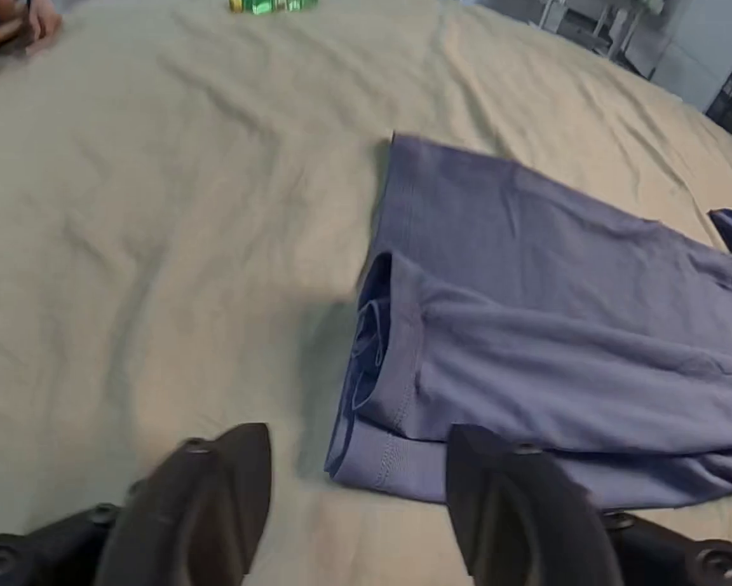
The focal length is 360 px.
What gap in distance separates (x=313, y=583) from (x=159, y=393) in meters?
0.11

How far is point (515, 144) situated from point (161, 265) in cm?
31.4

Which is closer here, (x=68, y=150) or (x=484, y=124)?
(x=68, y=150)

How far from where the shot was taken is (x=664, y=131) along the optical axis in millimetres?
465

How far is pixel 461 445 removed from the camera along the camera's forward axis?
100mm

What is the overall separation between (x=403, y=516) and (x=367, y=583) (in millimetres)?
34

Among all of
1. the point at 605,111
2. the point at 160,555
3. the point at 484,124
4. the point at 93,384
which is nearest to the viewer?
the point at 160,555

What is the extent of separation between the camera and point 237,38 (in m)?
0.37

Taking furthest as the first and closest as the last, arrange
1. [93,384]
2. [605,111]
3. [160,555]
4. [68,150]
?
[605,111]
[68,150]
[93,384]
[160,555]

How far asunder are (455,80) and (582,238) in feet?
0.81

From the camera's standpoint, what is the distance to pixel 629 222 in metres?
0.27

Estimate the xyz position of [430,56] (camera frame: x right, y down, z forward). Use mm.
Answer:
(86, -309, 403)

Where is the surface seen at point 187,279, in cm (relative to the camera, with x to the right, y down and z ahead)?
(-9.8, -0.7, 18.4)

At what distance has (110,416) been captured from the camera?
138 mm

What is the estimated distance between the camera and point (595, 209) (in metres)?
0.28

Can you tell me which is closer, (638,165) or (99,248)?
(99,248)

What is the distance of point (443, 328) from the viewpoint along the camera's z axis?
18.5 centimetres

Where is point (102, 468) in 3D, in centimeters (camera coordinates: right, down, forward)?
(-11.9, 8.3, 12.5)

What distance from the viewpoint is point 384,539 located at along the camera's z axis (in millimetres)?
134

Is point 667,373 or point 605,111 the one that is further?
point 605,111

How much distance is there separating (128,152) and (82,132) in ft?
0.25

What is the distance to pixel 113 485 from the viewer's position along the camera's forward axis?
0.12 meters

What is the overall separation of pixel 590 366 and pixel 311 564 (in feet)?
0.59
